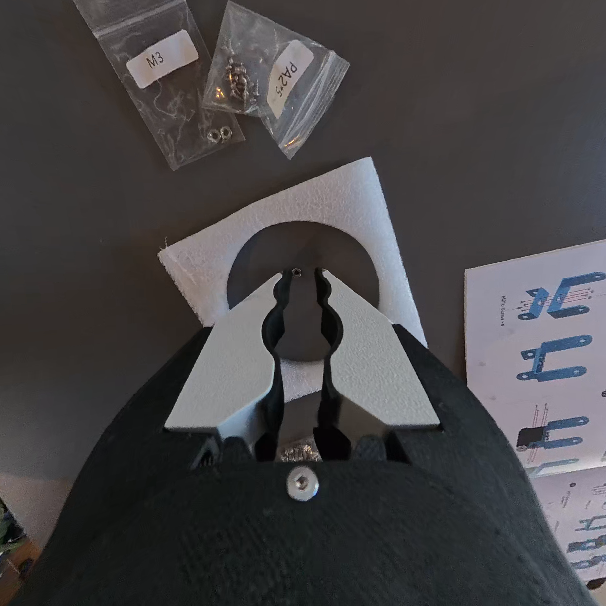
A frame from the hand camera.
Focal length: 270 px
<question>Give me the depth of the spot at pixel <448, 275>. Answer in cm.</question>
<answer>16.0 cm</answer>
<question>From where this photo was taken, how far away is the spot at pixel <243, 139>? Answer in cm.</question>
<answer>12.8 cm</answer>
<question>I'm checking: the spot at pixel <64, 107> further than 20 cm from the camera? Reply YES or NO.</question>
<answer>NO</answer>
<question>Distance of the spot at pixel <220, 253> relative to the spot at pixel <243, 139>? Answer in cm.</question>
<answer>5.6 cm</answer>
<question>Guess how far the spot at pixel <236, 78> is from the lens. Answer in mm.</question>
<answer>116 mm</answer>
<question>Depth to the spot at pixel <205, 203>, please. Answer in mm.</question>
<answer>139 mm</answer>
